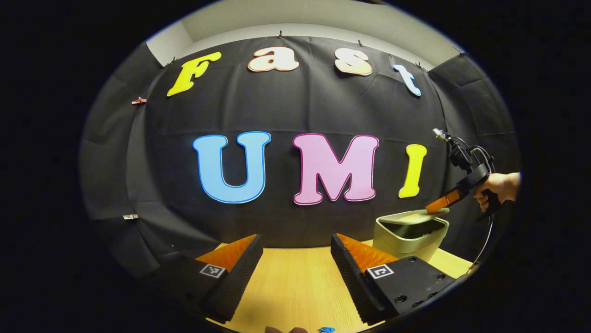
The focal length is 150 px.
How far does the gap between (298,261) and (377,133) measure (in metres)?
0.709

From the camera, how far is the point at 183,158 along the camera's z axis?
495 mm

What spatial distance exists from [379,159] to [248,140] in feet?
1.785

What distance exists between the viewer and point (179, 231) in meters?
0.492

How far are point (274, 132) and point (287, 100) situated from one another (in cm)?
15.7

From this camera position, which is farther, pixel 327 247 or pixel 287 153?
pixel 327 247

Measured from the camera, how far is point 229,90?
1.634 feet

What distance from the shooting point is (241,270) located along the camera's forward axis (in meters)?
0.076

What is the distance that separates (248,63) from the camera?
505mm

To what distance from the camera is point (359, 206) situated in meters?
0.581

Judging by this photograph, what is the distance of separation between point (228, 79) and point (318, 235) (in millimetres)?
898

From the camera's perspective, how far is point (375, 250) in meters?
0.093

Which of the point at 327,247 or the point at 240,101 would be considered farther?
the point at 327,247

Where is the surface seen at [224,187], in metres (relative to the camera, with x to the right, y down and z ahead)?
(-0.281, 0.074, 0.521)

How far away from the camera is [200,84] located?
1.611 feet

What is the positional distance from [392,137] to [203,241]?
1073 mm

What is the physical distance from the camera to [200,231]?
1.826ft

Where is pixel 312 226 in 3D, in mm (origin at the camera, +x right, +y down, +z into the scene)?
(67, 277, 594)

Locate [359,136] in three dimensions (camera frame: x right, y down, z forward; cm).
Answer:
(25.9, -15.5, 55.3)

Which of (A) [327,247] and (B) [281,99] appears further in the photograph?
(A) [327,247]

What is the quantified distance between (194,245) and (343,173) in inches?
32.45
